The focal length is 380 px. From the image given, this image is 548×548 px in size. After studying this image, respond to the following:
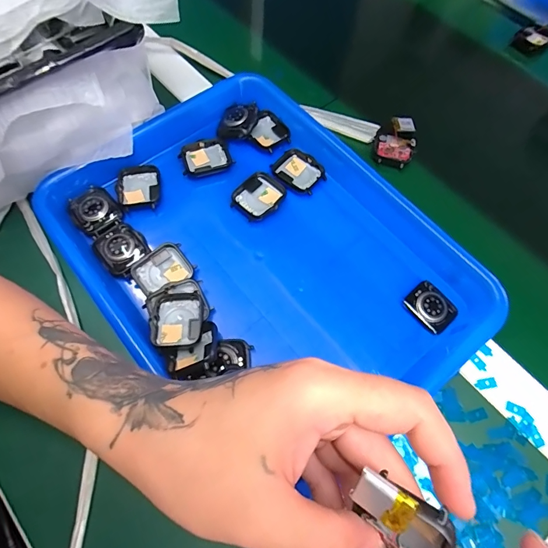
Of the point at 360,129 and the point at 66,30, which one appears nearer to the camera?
the point at 66,30

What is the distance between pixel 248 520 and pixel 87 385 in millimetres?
88

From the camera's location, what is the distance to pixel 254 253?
1.076ft

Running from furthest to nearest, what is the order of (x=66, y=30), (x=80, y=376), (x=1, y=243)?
(x=1, y=243), (x=66, y=30), (x=80, y=376)

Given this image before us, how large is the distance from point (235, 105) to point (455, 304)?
27.8 centimetres

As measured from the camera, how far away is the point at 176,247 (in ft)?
1.039

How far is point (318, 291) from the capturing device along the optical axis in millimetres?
323

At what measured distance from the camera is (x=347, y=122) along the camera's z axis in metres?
0.389

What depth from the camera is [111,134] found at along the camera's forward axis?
1.124 ft

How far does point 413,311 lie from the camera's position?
308 millimetres

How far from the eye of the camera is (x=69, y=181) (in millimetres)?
334

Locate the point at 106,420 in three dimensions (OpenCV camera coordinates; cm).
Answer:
(-6.9, 6.0, 15.7)

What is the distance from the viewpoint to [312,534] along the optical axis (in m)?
0.143

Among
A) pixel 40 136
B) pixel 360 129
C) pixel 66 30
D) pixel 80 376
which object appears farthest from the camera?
pixel 360 129

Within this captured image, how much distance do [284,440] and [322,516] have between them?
3.5cm

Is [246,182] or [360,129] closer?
[246,182]

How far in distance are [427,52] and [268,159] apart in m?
2.199

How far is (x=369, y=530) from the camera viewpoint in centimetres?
15.6

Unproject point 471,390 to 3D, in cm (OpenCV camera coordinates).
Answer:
(15.1, 8.9, 29.1)

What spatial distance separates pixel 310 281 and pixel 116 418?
201 mm

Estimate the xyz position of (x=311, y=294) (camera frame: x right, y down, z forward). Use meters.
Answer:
(0.031, 0.017, 0.321)

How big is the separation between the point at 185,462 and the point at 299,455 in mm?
43
